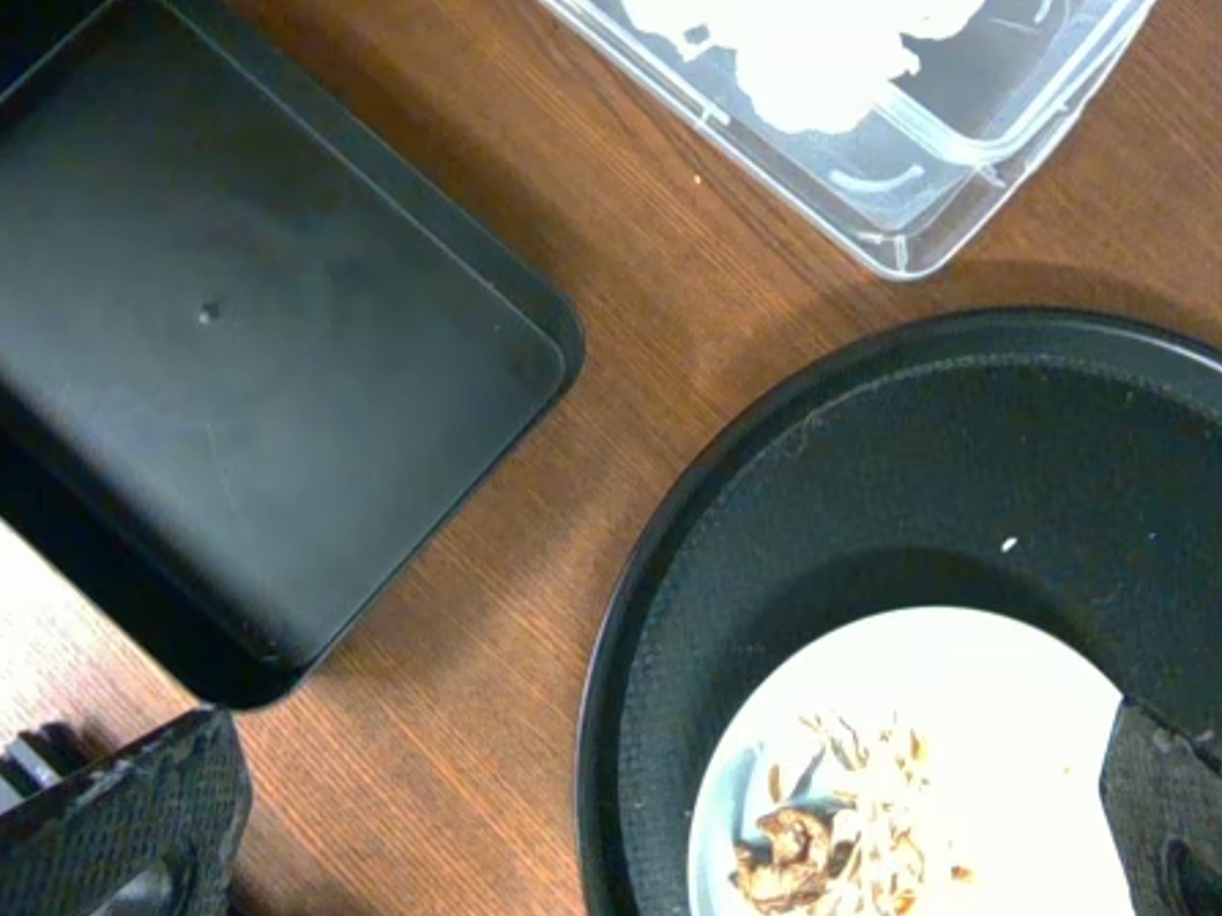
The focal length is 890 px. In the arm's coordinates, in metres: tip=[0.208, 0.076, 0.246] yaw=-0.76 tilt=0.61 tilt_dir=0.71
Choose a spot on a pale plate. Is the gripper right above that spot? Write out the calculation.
Pale plate: pixel (988, 684)
Going straight down, the gripper lands at: (632, 621)
Error right in the image ≈ 0.139 m
Error up in the image ≈ -0.024 m
Image right, in the arm's axes = (cos(yaw), sin(yaw)) = (cos(-0.76), sin(-0.76)) = (0.725, -0.689)
Image up, in the arm's axes = (-sin(yaw), cos(yaw)) = (0.689, 0.725)
Move = error right × image right + error up × image up = 0.139 × (0.725, -0.689) + (-0.024) × (0.689, 0.725) = (0.084, -0.113) m
Goal = tip + move = (0.208, 0.076) + (0.084, -0.113) = (0.292, -0.037) m
Distance to move = √(0.084² + (-0.113)²) = 0.141 m
Lined up (within 0.02 m)? 0.141 ≥ 0.02, so no
